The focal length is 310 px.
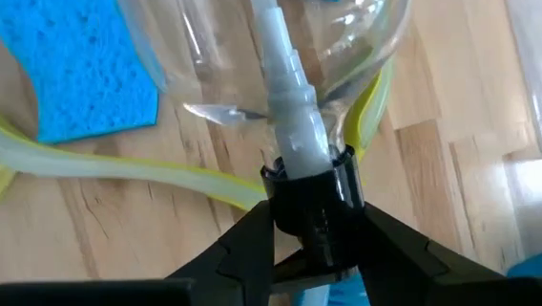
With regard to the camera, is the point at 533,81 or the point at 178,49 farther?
the point at 533,81

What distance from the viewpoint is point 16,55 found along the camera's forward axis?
179mm

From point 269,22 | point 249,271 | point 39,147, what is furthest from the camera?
point 39,147

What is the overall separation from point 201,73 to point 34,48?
127 millimetres

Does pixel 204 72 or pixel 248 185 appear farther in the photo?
pixel 248 185

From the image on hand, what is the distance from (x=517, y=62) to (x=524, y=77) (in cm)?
1.4

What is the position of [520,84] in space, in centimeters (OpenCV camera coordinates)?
(21.2, -5.8, 24.9)

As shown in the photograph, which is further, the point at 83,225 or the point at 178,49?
the point at 83,225

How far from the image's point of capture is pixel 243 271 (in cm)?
6.2

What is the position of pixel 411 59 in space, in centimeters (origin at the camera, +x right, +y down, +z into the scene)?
(10.9, -7.2, 23.4)

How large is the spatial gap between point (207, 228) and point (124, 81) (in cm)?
10.4

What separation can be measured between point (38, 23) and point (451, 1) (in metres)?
0.287

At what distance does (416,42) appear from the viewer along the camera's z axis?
23.5cm

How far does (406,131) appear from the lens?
232 millimetres

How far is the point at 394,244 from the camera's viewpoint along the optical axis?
0.229 ft

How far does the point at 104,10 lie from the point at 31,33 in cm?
4.1

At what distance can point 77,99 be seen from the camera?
0.183 m

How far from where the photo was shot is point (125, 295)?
0.117 ft

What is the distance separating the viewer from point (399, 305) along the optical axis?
0.222 ft

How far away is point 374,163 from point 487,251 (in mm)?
124

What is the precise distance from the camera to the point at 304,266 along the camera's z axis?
9.3 centimetres

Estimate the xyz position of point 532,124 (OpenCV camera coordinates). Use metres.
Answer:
(0.224, -0.024, 0.250)

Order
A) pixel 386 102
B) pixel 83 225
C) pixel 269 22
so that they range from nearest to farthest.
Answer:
pixel 269 22 → pixel 83 225 → pixel 386 102
